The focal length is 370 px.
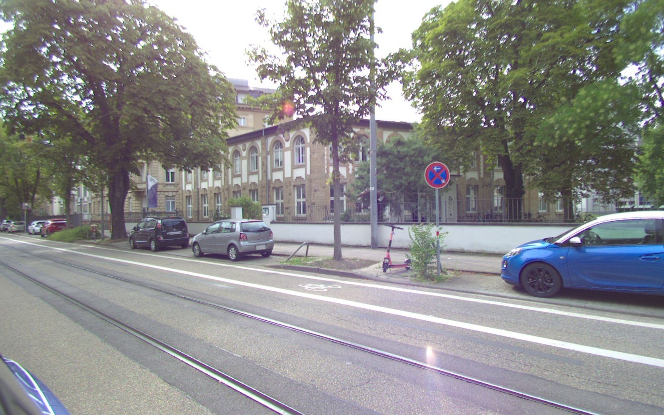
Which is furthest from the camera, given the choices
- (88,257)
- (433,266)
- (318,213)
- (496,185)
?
(496,185)

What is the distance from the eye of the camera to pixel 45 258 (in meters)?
14.3

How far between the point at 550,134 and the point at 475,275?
10.7 metres

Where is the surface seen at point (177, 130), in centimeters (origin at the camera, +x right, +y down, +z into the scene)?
(-957, -461, 2263)

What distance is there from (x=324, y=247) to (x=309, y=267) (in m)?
5.42

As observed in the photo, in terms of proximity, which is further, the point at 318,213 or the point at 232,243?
the point at 318,213

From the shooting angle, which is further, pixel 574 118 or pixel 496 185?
pixel 496 185

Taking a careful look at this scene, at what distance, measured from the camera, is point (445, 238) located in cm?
1271

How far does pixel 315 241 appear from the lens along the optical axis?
16.9 meters

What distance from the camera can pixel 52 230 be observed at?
3207cm

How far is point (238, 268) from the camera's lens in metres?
11.1

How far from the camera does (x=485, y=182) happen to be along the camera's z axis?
3032 centimetres

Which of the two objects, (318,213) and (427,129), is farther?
(318,213)

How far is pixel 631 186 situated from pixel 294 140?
19.6 meters

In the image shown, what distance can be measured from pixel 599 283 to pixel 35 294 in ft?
33.8

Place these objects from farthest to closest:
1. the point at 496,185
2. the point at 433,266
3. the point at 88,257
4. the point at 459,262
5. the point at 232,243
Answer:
the point at 496,185 → the point at 88,257 → the point at 232,243 → the point at 459,262 → the point at 433,266

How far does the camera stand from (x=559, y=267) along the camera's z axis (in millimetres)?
6419

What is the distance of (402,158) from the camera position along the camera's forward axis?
20596 mm

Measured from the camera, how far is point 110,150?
22.0m

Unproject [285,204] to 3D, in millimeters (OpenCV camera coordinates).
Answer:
(-3451, -175, 27400)

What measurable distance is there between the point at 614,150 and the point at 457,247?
11.5m

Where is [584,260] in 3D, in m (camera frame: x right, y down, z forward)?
(4.21, 0.86, 6.13)

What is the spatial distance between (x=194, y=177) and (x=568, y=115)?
103 feet
